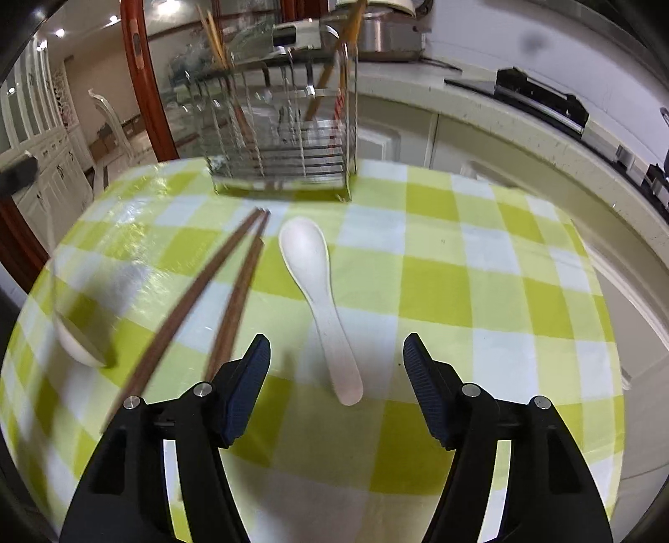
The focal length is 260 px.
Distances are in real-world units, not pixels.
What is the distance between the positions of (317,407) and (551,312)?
204 millimetres

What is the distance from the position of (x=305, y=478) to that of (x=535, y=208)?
1.202 ft

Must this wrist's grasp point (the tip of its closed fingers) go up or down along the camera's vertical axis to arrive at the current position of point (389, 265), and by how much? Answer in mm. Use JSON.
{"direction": "up", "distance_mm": 45}

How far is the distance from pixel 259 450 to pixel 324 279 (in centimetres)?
12.6

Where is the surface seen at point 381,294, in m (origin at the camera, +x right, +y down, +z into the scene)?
(0.033, 0.013, 0.183)

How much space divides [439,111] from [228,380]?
1.312ft

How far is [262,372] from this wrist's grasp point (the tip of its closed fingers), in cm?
4.2

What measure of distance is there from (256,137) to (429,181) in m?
0.20

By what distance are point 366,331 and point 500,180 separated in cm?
33.9

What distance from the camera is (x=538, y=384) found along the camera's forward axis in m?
0.13

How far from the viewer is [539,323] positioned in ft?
0.52

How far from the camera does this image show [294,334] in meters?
0.17

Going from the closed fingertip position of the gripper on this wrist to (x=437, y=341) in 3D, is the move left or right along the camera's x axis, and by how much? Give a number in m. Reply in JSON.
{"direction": "right", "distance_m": 0.066}

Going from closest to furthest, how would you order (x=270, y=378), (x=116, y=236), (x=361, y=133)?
(x=270, y=378) < (x=116, y=236) < (x=361, y=133)

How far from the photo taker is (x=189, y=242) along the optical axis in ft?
0.73

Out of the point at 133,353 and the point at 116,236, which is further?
the point at 116,236

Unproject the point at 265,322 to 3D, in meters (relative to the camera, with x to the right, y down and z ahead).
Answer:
(-0.049, 0.032, 0.171)

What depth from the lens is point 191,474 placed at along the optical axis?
0.132ft

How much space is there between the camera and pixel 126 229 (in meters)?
0.25

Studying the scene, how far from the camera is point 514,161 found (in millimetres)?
278

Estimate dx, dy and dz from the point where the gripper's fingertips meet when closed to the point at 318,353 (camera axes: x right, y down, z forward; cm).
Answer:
(-1.2, 1.2, 2.8)

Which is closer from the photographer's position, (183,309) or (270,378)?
(270,378)

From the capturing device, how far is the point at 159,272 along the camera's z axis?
0.661ft

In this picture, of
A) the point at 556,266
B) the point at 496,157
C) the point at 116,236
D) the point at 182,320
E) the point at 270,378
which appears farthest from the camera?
the point at 496,157

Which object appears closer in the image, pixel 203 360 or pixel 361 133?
pixel 203 360

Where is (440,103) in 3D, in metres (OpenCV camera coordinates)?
(0.149, -0.248, 0.288)

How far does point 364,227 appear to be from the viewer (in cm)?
22.6
